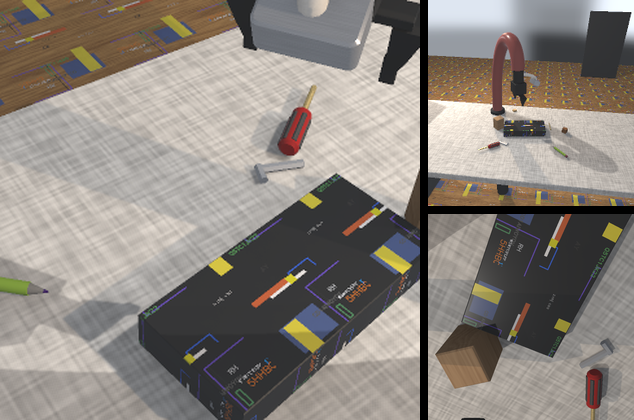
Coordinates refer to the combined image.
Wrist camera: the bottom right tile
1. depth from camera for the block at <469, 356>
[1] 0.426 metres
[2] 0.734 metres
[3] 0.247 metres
3
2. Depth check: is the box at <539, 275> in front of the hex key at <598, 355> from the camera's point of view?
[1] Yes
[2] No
1
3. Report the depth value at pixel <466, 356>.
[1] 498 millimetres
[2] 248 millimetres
2
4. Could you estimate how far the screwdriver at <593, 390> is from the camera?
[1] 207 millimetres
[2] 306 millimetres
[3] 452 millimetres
2
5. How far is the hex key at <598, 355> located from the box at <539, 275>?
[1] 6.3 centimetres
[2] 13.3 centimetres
2
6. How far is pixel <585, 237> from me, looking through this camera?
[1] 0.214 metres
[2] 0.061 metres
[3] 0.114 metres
1
